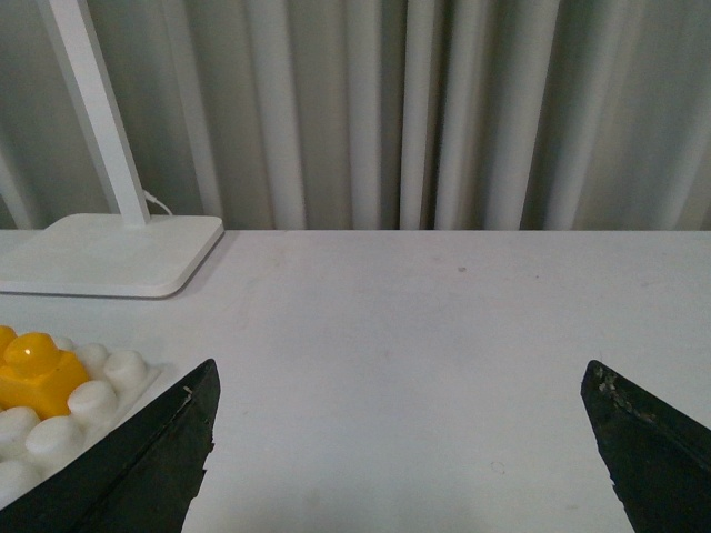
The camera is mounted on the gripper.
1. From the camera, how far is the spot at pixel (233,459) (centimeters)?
~27.9 centimeters
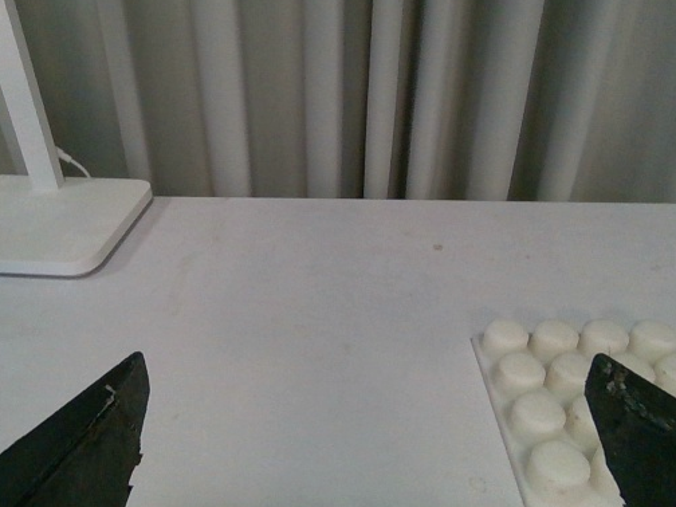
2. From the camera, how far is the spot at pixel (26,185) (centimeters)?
~53.7 centimeters
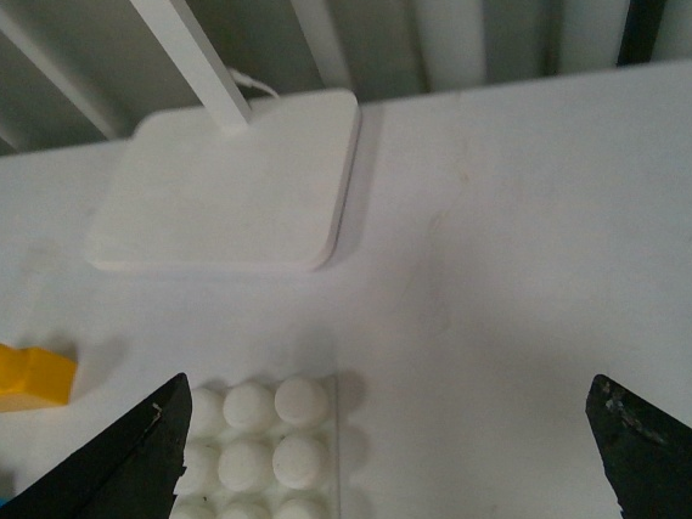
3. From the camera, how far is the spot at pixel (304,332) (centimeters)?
~31.5 centimeters
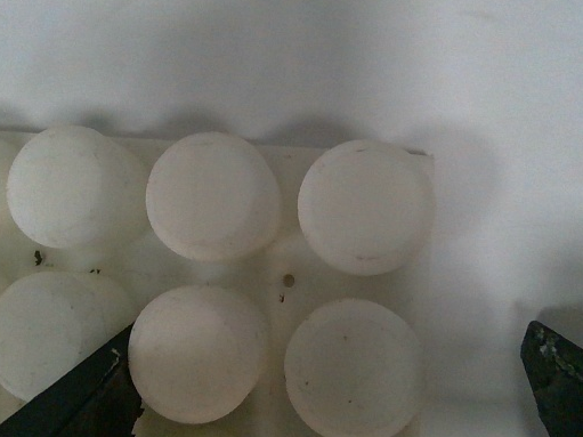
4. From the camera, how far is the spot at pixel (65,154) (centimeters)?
~9.3 centimeters
